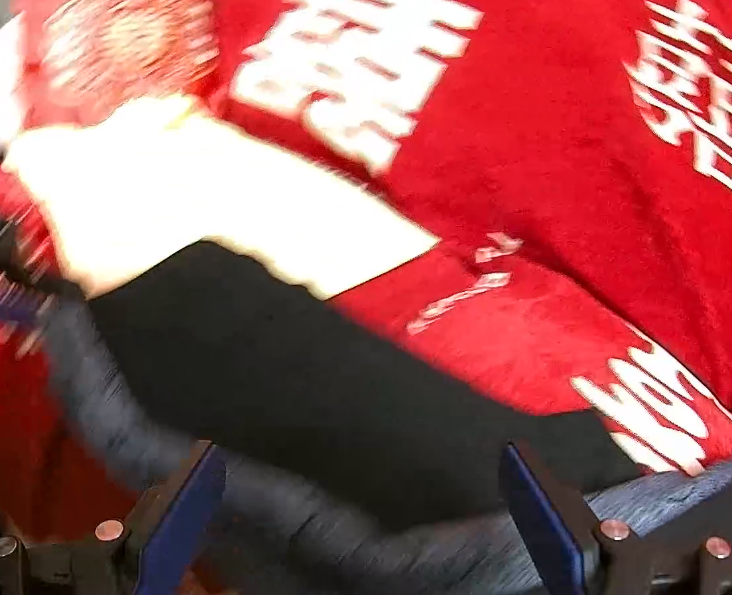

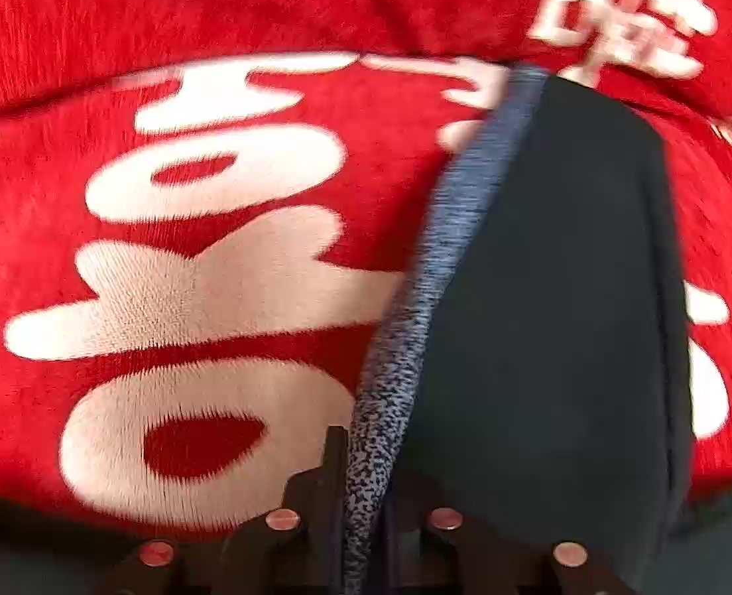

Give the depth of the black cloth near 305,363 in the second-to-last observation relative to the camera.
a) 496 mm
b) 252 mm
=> b)
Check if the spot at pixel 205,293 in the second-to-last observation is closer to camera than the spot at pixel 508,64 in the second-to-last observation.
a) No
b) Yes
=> b)
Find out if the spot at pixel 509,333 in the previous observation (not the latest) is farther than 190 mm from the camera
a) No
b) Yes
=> b)
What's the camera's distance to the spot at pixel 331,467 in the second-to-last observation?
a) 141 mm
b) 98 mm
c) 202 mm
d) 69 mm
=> c)
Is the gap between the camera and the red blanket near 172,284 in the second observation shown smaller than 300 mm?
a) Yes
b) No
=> a)
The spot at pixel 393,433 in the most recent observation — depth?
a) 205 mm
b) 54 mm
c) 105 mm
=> c)
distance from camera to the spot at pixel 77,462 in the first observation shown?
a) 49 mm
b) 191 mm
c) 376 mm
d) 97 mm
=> b)
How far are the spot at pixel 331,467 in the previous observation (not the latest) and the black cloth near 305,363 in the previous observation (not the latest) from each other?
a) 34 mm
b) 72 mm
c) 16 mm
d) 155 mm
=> b)
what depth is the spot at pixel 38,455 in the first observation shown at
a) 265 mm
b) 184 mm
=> b)
